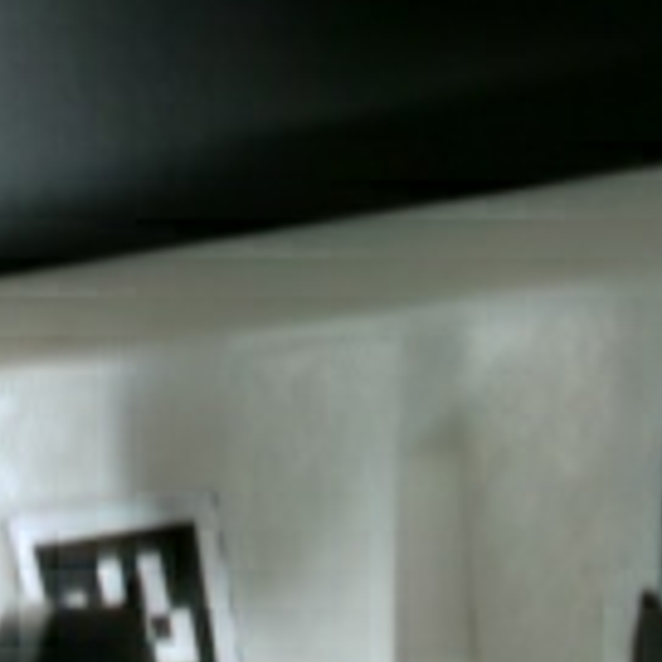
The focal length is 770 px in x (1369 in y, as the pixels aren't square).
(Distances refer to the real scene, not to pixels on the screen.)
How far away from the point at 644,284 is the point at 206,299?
47 mm

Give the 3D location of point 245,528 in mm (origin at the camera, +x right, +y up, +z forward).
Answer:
(-10, -13, 89)

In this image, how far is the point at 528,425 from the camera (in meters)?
0.083

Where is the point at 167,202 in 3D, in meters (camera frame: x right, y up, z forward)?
(-0.020, 0.009, 0.092)

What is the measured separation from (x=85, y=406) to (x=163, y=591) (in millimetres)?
16

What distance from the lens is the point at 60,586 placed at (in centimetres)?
9.4

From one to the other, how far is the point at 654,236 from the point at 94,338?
2.38 inches

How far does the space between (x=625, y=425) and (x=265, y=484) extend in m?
0.039

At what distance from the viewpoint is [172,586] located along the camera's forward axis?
0.093 meters

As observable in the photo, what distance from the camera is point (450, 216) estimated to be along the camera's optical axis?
3.43 inches

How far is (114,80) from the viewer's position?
87mm

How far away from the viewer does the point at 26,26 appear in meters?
0.086

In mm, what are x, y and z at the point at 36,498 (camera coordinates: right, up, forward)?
(-34, -11, 90)

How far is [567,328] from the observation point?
7.9 centimetres

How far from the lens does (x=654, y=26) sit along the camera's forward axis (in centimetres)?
8.1

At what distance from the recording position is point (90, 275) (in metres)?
0.093

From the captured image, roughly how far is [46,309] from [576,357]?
6.0 cm
